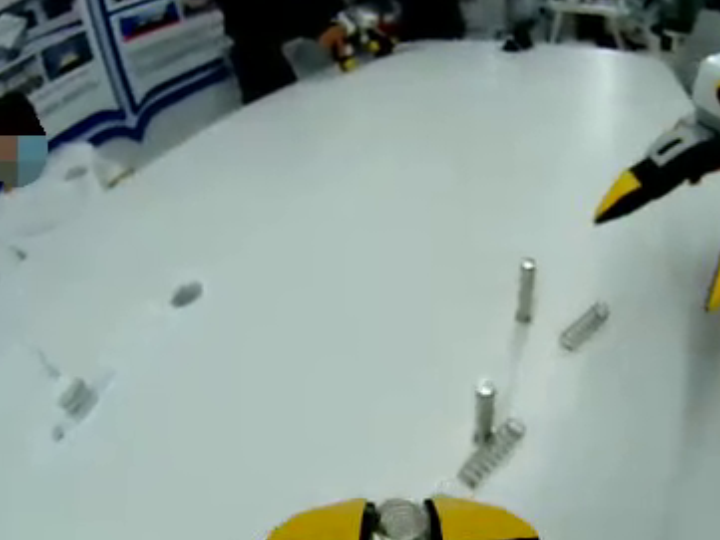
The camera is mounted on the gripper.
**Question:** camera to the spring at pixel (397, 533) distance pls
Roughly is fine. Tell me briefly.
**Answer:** Its depth is about 103 millimetres.

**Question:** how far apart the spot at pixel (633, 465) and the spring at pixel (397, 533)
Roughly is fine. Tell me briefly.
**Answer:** Approximately 200 millimetres.

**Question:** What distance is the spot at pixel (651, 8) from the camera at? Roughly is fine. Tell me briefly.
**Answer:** The spot at pixel (651, 8) sits about 3835 millimetres away.

